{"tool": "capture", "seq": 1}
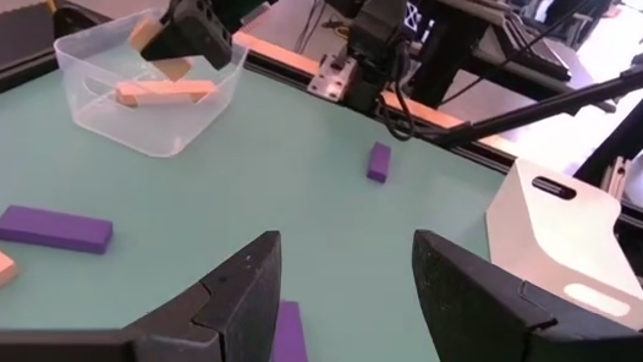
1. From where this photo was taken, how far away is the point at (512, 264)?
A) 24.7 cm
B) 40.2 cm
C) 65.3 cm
B) 40.2 cm
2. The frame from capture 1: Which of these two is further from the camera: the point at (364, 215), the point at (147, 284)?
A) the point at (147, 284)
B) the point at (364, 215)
B) the point at (364, 215)
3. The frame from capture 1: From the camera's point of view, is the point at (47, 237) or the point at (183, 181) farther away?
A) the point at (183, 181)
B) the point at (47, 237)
A) the point at (183, 181)
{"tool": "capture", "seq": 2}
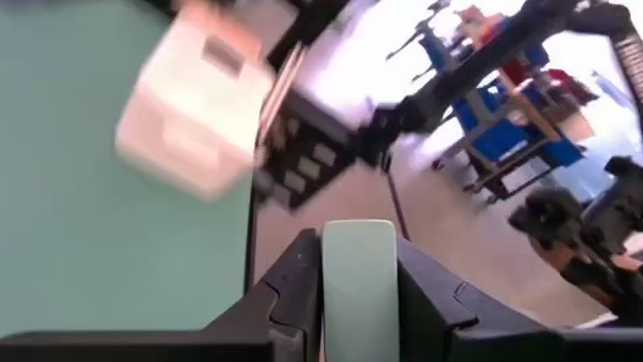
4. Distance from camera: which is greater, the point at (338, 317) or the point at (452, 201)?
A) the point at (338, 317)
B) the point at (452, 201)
B) the point at (452, 201)
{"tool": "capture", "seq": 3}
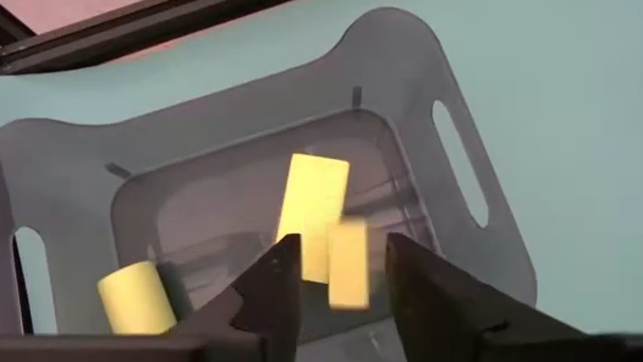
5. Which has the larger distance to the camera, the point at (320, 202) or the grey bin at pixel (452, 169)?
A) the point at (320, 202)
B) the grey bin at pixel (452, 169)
B) the grey bin at pixel (452, 169)
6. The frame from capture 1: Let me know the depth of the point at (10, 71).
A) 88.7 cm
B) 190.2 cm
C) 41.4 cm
C) 41.4 cm
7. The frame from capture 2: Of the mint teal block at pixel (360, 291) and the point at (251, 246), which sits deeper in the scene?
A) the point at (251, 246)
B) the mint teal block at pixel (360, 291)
A) the point at (251, 246)
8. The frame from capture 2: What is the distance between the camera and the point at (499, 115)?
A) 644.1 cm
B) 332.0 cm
B) 332.0 cm
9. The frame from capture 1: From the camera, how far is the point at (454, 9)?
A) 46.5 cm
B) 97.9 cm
B) 97.9 cm
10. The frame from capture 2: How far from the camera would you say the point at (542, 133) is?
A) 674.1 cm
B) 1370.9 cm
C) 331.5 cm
C) 331.5 cm
